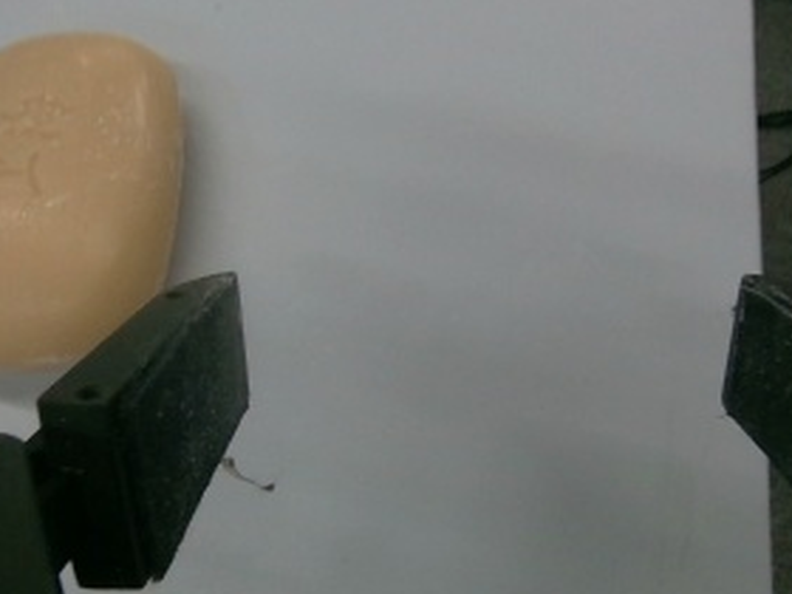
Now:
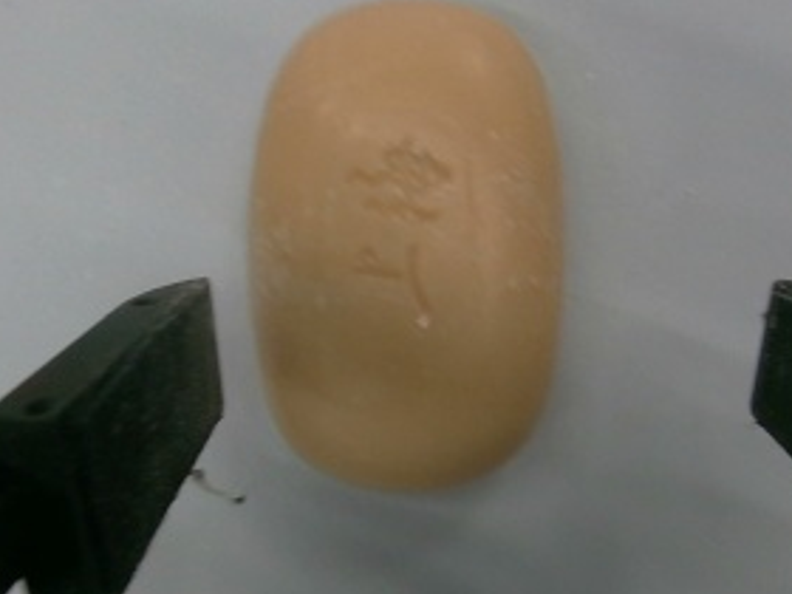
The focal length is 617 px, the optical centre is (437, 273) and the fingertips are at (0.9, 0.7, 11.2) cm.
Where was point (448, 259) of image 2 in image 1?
[61, 161]
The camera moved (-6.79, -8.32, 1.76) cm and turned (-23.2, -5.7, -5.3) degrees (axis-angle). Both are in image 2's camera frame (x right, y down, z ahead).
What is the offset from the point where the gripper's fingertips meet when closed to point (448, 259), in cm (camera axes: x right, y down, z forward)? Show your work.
Same point in image 1: (61, 161)
Lens distortion: small
Corrected for the turn = (61, 161) rotated by (23.2, 5.7, 5.3) degrees = (107, -158)
Disparity in y = -158 - 259 = -417 px
Pixels from centre = -158 - 273 = -431 px
Depth = (focal length * move down - pixels from centre * move ahead) / disparity = (617 * (-8.32) - (-431) * 1.76) / (-417) = (-5133.44 - (-758.56)) / (-417) = -4374.88 / (-417) = 10.5 cm
Right of the camera = (x - centre x) * depth / focal length = (448 - 437) * 10.5 / 617 = 0.2 cm
Down from the camera = (y - centre y) * depth / focal length = (259 - 273) * 10.5 / 617 = -0.2 cm
Offset = (right, down, depth) - fingertips = (0.2, -0.2, 10.5) - (0.9, 0.7, 11.2) = (-0.7, -0.9, -0.7) cm
Would closing now pinch that exact spot? maybe
